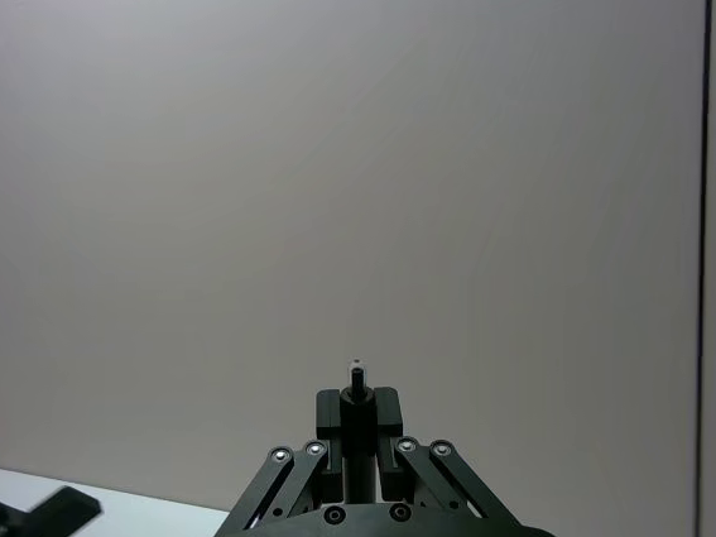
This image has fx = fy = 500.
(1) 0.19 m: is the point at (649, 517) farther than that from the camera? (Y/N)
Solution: Y
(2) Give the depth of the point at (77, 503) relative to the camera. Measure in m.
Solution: 0.237
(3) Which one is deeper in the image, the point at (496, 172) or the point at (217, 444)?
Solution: point at (217, 444)
